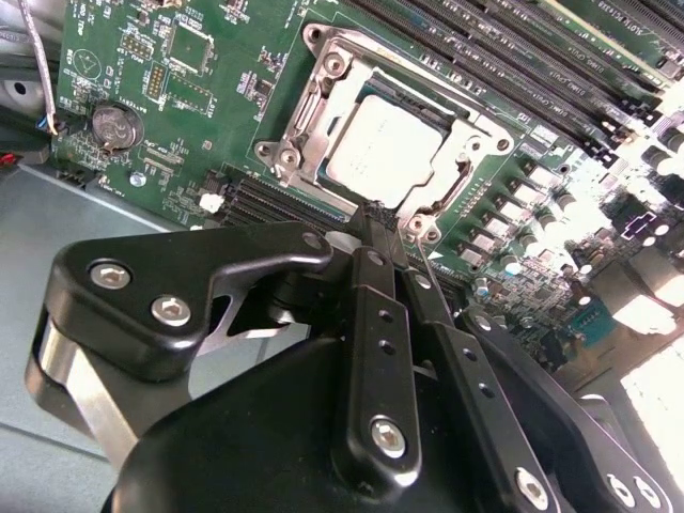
Question: Depth to the spot at [587, 117], please. (Unit: centimetres)
Answer: 17.7 centimetres.

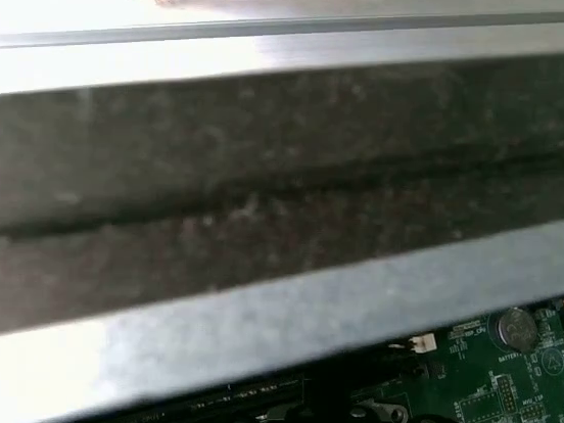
Question: Depth to the spot at [153, 276], please. (Unit: centimetres)
Answer: 2.3 centimetres.

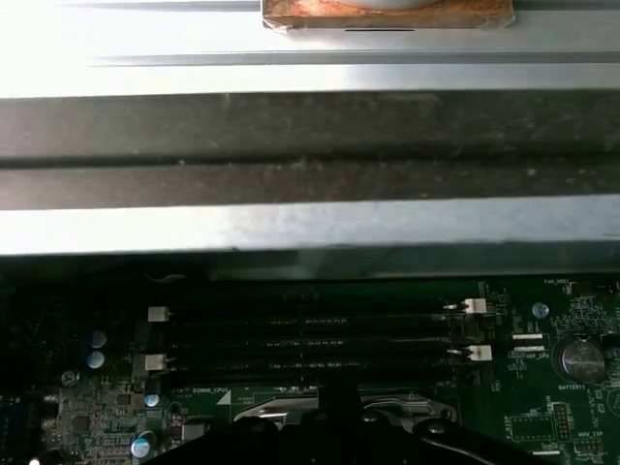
Question: Depth to the spot at [201, 299], please. (Unit: centimetres)
Answer: 18.7 centimetres.

